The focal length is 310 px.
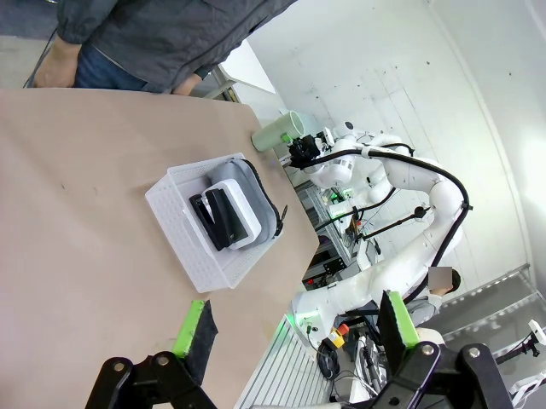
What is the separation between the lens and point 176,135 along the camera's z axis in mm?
633

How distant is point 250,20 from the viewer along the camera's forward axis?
0.573m

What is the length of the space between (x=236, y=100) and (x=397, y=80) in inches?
82.41

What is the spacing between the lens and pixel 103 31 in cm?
47.3

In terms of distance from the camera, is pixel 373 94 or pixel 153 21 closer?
pixel 153 21

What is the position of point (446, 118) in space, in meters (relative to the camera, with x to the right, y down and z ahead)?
(1.636, -0.994, 2.599)

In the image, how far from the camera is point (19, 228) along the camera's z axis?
10.51 inches

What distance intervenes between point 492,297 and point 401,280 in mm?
2758

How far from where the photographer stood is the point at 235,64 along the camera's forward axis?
4.360ft

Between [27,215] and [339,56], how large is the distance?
312.7 cm

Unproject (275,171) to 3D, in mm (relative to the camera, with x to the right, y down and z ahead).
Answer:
(-14, -171, 1066)

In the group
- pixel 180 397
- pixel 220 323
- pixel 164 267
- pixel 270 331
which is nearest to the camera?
pixel 180 397

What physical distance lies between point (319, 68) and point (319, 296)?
2613 millimetres

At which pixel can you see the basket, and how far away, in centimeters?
(183, 234), 47.6 centimeters

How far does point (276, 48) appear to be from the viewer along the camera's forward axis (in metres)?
2.939

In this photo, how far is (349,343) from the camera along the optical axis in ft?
3.946

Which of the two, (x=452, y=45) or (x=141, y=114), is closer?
(x=141, y=114)

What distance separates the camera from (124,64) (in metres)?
0.541
